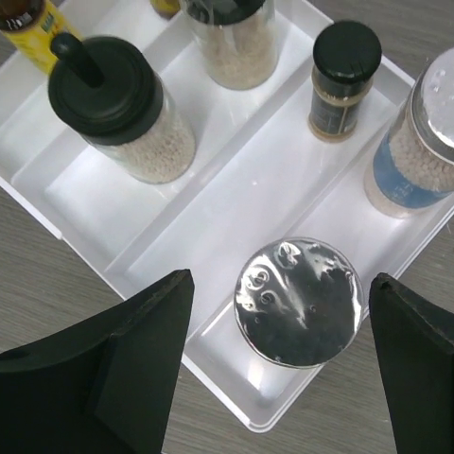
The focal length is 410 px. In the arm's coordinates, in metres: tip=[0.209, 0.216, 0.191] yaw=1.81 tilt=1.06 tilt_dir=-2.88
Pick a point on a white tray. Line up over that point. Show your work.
White tray: at (201, 227)
Going straight down, the gripper lands at: (291, 297)
Error right in the picture ≈ -0.073 m
Error up in the picture ≈ 0.057 m
Picture right, in the arm's axes = (cos(yaw), sin(yaw)) = (cos(1.81), sin(1.81)) = (-0.237, 0.972)
Picture up, in the arm's axes = (-sin(yaw), cos(yaw)) = (-0.972, -0.237)
Move = error right × picture right + error up × picture up = -0.073 × (-0.237, 0.972) + 0.057 × (-0.972, -0.237) = (-0.038, -0.084) m
Goal = tip + move = (0.209, 0.216) + (-0.038, -0.084) = (0.171, 0.132) m
Distance to move = √((-0.038)² + (-0.084)²) = 0.092 m
Lined up before the move (within 0.02 m)? 0.092 ≥ 0.02, so no
